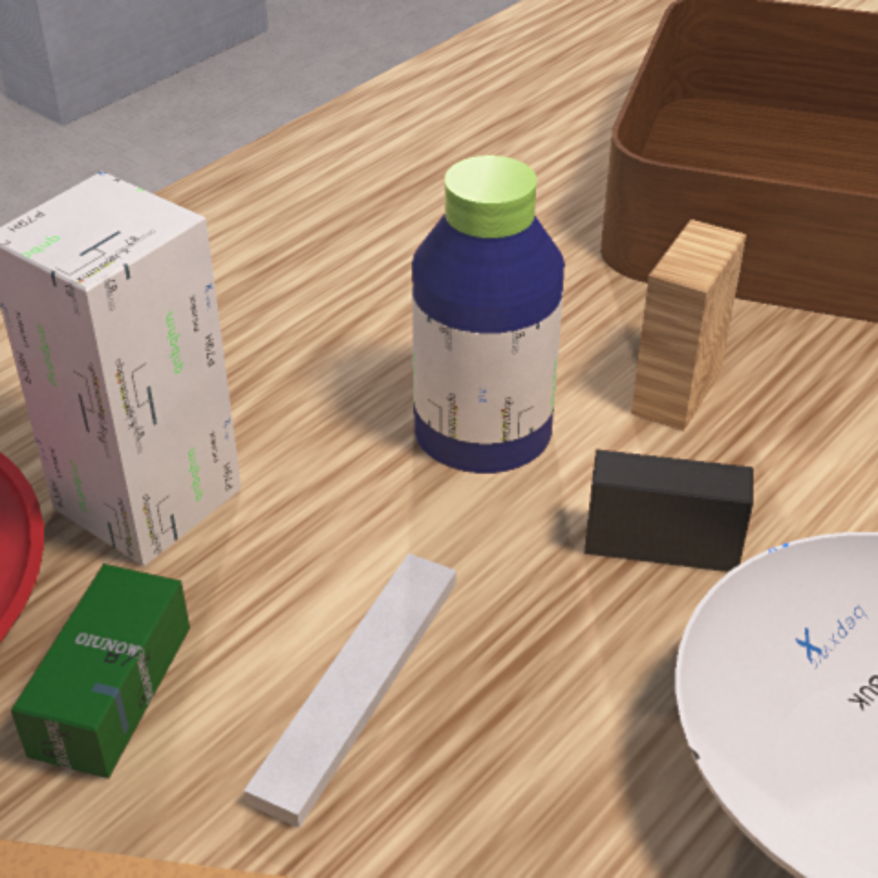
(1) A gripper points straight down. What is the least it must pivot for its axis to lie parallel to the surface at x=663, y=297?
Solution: Roughly 0 deg
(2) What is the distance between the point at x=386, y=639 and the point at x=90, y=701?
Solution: Roughly 94 millimeters
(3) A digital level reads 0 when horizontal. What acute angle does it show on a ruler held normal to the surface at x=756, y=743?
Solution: Roughly 55 deg
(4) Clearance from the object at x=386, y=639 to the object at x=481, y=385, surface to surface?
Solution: Roughly 51 millimeters
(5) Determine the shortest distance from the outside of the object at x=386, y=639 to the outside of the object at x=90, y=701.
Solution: Roughly 42 millimeters
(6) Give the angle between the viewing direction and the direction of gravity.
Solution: Roughly 49 deg
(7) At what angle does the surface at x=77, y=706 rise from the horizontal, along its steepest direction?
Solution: Roughly 0 deg
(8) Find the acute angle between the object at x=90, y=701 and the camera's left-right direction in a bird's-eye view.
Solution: Roughly 75 deg
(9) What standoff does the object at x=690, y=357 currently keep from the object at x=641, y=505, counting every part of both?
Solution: Roughly 52 millimeters
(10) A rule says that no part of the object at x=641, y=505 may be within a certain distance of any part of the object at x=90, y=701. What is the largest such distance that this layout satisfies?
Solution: Roughly 135 millimeters
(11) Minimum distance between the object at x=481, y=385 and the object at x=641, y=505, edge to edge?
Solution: Roughly 35 millimeters
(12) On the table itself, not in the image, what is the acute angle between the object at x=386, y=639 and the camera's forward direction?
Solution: Roughly 26 deg
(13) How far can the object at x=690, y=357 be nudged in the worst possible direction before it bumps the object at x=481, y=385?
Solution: Roughly 31 millimeters
